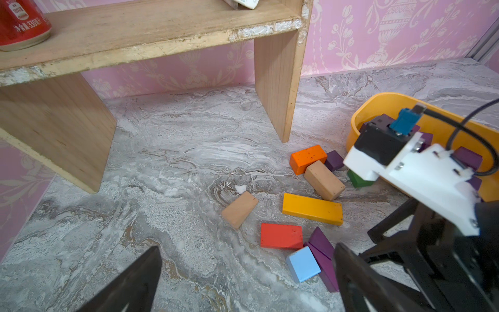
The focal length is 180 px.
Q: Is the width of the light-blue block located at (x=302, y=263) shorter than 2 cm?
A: no
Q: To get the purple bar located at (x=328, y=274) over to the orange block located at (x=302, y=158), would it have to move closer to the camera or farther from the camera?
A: farther
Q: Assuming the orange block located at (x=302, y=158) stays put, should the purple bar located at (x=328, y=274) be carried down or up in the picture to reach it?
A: up
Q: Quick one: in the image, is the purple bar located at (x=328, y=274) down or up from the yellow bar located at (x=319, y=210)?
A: down
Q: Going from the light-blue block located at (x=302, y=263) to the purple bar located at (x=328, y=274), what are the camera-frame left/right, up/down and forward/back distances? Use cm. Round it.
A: right 3 cm / down 1 cm / back 1 cm
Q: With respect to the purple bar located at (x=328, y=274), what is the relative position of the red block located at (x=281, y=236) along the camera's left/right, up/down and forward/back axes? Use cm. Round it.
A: left 5 cm / up 2 cm / forward 4 cm
